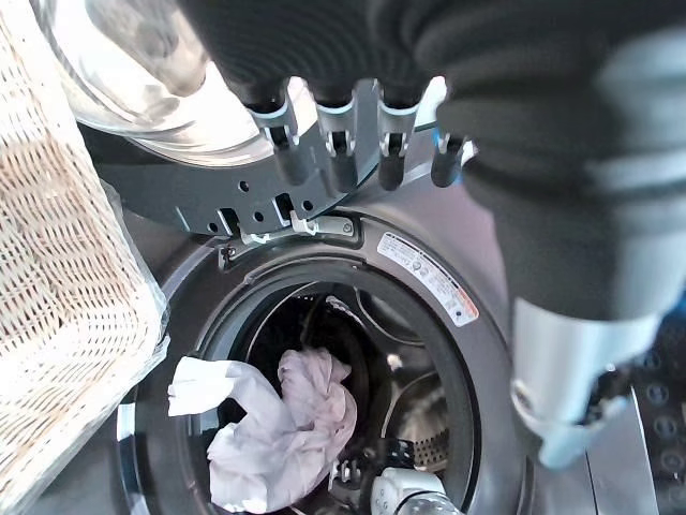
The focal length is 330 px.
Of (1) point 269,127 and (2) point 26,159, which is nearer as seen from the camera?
(1) point 269,127

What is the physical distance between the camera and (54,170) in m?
0.236

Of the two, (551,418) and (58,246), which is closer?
(551,418)

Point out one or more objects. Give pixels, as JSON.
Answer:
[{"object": "washing machine", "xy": [429, 290]}]

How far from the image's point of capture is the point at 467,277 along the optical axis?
31.7 cm

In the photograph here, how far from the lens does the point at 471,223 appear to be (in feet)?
1.048

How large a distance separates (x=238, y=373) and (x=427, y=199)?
1.052 ft

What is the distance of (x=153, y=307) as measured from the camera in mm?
292

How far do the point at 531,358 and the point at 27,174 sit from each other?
325 millimetres

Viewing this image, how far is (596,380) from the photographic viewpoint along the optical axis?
0.076m

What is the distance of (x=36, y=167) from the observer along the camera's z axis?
0.234 meters

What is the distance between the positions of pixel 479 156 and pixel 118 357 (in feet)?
1.071

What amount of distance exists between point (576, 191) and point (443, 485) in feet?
1.122

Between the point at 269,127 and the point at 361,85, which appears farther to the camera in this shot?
the point at 361,85

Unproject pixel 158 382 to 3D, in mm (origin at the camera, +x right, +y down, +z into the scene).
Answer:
(-244, 140, 425)

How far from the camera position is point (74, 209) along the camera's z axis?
24.8 centimetres

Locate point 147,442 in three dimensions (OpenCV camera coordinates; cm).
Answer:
(-25.7, 21.6, 42.4)

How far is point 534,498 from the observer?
0.272m
